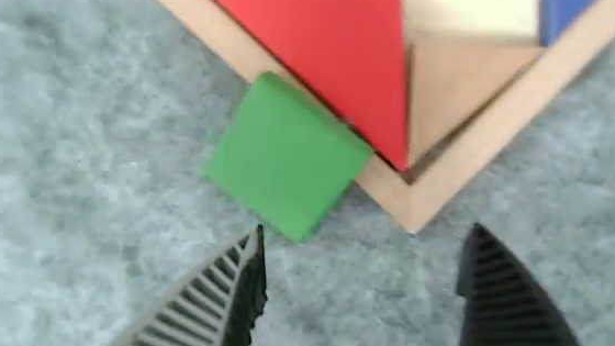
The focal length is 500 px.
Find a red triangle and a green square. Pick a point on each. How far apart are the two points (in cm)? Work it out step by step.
Red triangle: pixel (309, 2), depth: about 12.5 cm
Green square: pixel (288, 155), depth: about 12.9 cm
Difference in the image plane: about 3.8 cm
Depth difference = 12.9 - 12.5 = 0.4 cm
Total distance = sqrt(difference in the image plane^2 + depth difference^2) = sqrt(3.8^2 + 0.4^2) = 3.8 cm
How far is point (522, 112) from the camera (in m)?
0.128
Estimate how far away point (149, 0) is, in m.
0.132
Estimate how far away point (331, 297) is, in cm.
14.2
